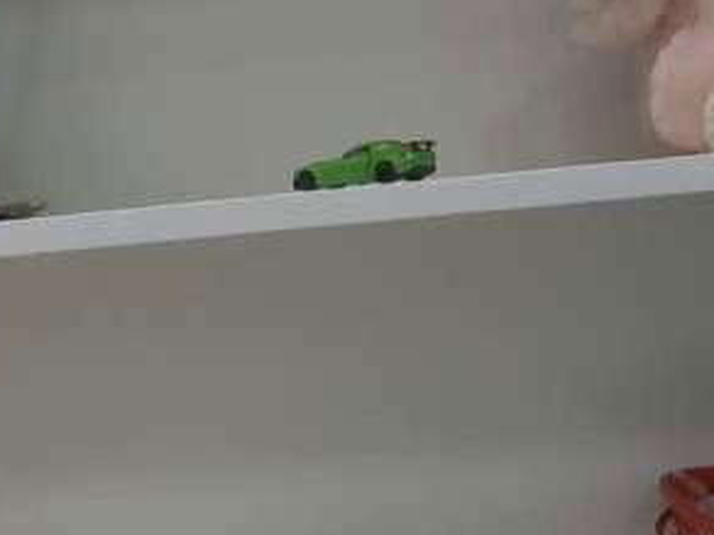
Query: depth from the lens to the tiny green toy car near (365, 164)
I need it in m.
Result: 0.541 m
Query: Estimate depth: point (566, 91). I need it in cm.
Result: 74.9 cm
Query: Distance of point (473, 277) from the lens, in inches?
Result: 29.5 in
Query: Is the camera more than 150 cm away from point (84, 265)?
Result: No
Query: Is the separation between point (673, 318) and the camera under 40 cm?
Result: No
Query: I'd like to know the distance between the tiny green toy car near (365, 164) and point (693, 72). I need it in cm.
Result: 18.3 cm
